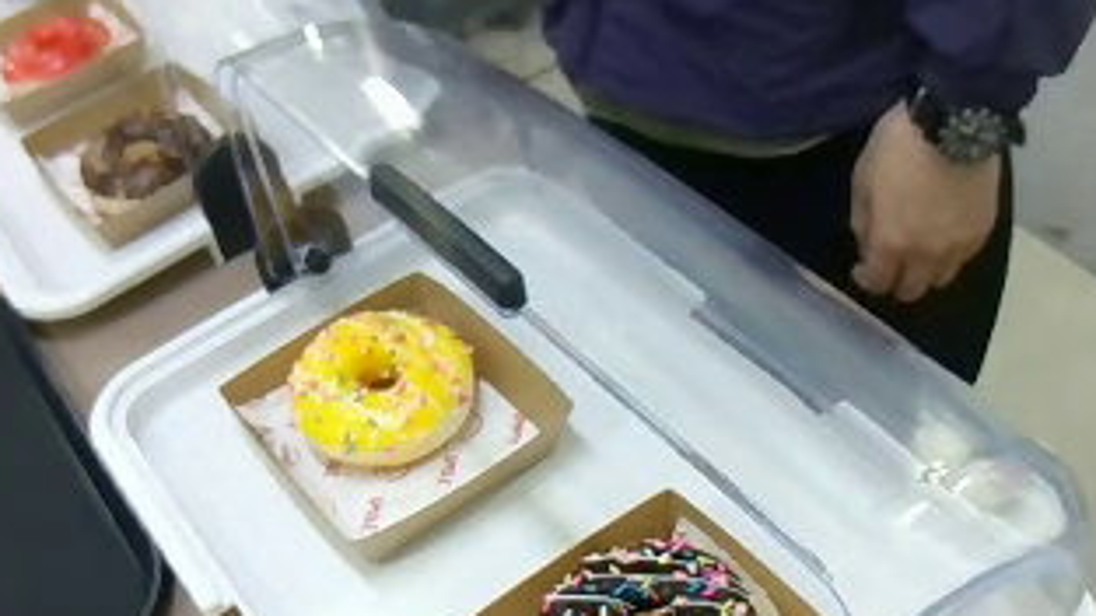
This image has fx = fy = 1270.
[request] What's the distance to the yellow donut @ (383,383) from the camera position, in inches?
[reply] about 25.3 inches
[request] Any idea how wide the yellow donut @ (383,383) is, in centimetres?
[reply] about 9.3 centimetres
